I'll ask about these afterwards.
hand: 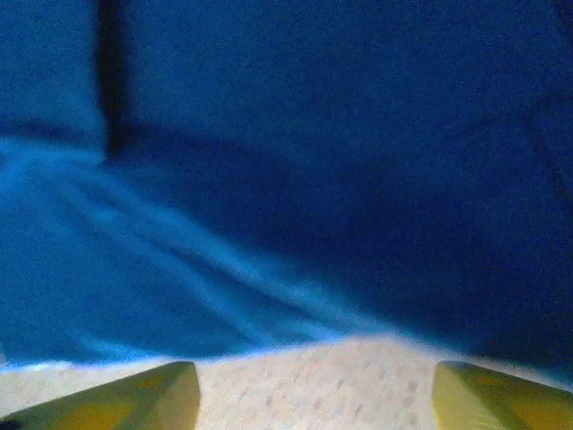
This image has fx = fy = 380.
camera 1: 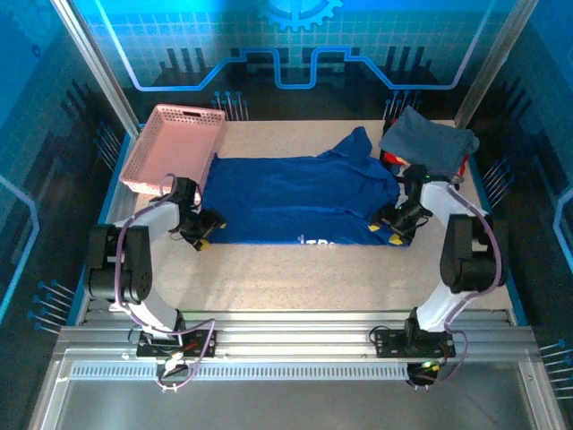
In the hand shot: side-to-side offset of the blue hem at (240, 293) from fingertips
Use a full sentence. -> The TCP must translate sideways to align with the blue hem at (240, 293), by 23 millimetres left.
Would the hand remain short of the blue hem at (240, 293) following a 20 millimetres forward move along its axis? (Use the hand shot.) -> yes
